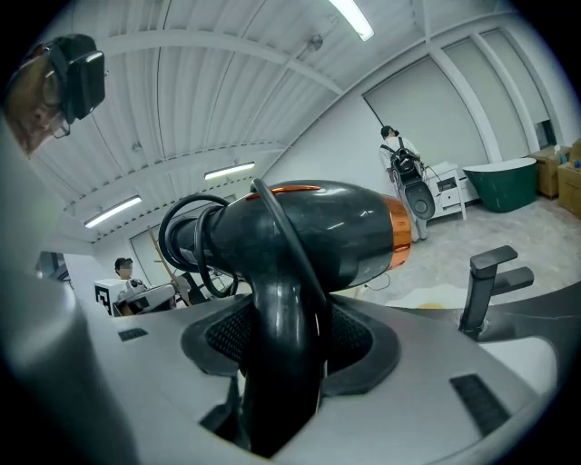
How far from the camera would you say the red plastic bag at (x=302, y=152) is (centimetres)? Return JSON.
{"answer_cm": null}

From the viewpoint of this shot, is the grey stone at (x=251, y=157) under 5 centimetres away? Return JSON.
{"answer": null}

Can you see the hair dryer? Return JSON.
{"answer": true}

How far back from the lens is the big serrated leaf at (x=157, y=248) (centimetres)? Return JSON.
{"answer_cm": null}

